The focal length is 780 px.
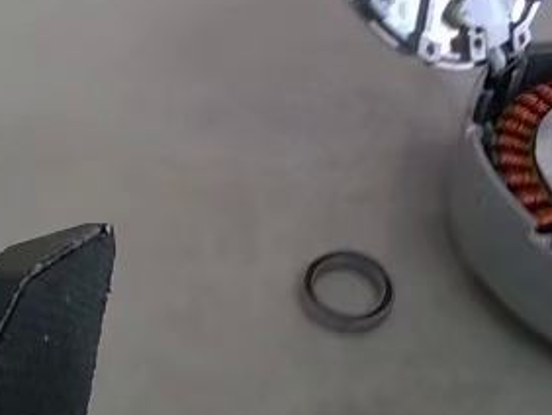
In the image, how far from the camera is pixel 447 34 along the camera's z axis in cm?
17.4

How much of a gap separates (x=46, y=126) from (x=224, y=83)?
50 mm

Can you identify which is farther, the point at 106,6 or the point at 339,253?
the point at 106,6

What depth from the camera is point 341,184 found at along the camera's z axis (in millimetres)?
191

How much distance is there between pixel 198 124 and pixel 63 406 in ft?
0.410

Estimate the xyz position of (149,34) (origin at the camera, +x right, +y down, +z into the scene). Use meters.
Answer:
(-0.038, -0.052, 0.230)

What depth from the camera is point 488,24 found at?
0.581 ft

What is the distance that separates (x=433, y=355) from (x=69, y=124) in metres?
0.107

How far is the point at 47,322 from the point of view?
0.081 meters

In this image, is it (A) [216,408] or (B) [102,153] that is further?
(B) [102,153]

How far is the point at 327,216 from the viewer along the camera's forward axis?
0.183m

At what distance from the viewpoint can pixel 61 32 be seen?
0.747 feet

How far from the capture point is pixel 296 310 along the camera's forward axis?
164mm

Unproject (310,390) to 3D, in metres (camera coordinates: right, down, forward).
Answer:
(0.007, 0.035, 0.151)

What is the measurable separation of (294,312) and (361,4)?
0.065 m

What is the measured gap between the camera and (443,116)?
214 millimetres
